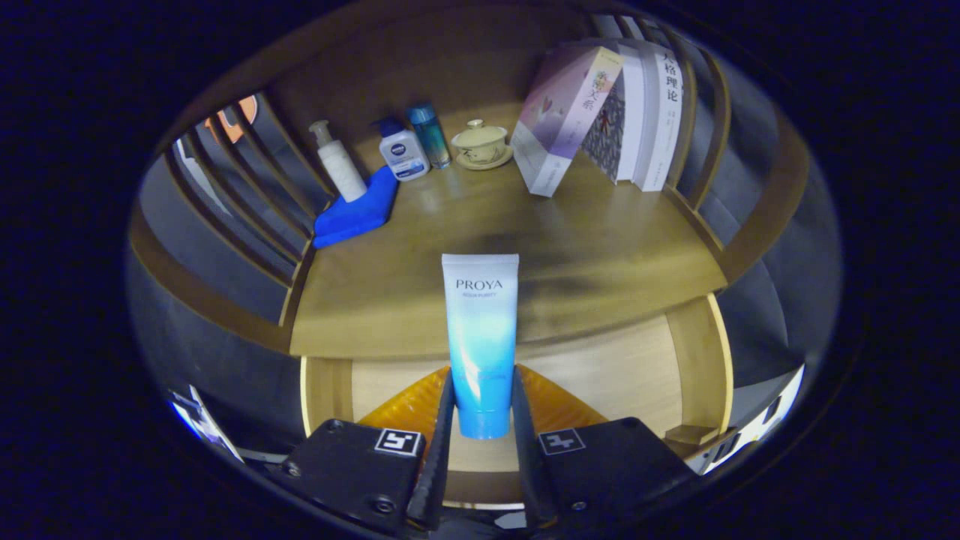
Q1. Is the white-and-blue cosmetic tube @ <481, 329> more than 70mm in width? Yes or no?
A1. No.

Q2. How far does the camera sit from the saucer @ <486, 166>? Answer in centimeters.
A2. The estimated depth of the saucer @ <486, 166> from the camera is 32.4cm.

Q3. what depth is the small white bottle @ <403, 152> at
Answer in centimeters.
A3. The depth of the small white bottle @ <403, 152> is 31.3cm.

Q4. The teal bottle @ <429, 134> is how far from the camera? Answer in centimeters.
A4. Looking through the camera, the teal bottle @ <429, 134> is about 31.1cm away.

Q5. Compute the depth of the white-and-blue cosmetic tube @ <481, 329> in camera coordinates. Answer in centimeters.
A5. The z-distance from the camera to the white-and-blue cosmetic tube @ <481, 329> is 12.1cm.

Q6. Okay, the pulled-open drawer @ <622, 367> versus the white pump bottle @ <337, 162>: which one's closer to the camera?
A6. Weighing the pulled-open drawer @ <622, 367> against the white pump bottle @ <337, 162> for camera distance, the nearer is the pulled-open drawer.

